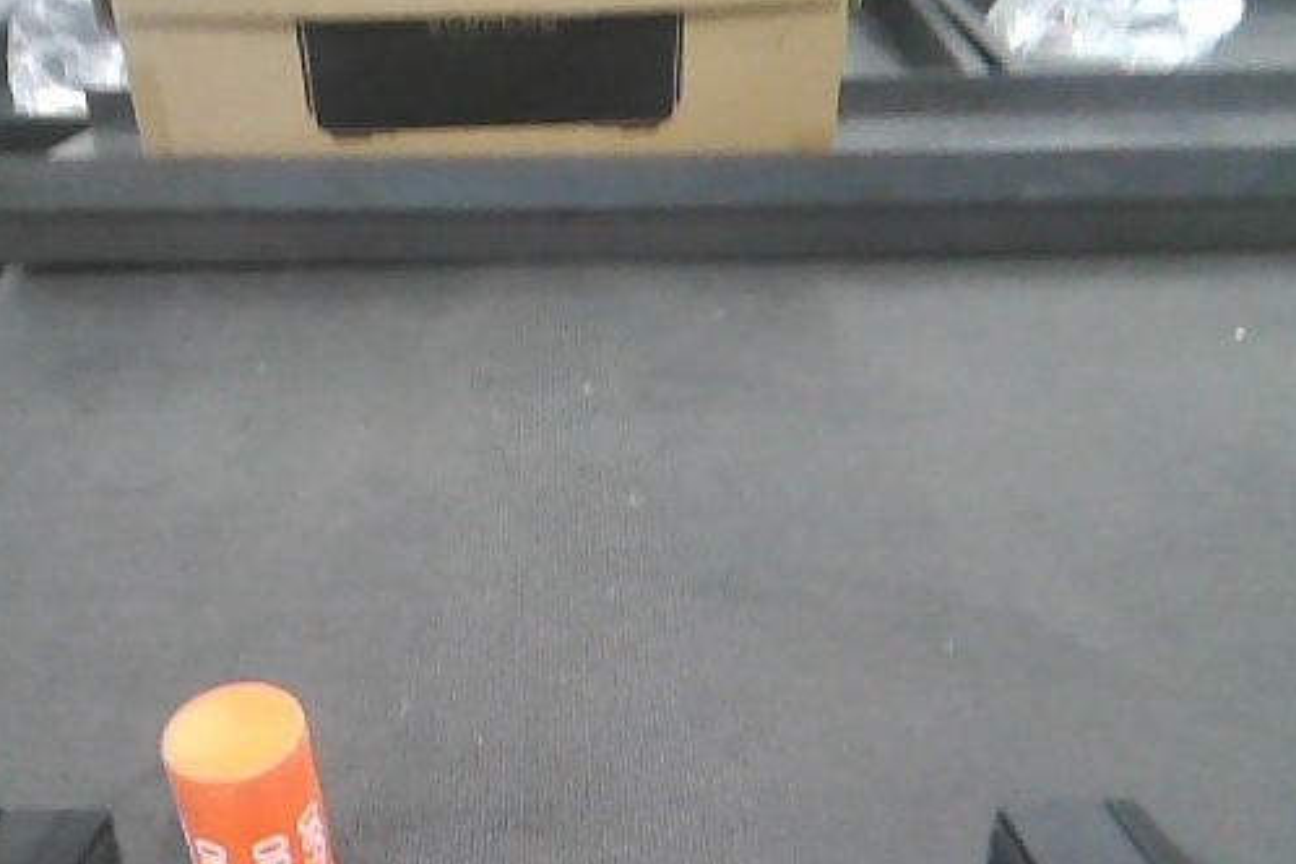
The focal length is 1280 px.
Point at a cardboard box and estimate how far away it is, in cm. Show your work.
Location: (264, 53)
Opposite edges: (128, 53), (841, 53)
Size in the image = 841 − 128 = 713 px
Physical size ≈ 45.5 cm
Distance = focal length × physical size / size in the image = 1280 × 45.5 / 713 = 81.7 cm
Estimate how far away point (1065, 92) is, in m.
1.031
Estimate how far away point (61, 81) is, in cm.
133.4
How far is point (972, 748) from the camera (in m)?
0.508
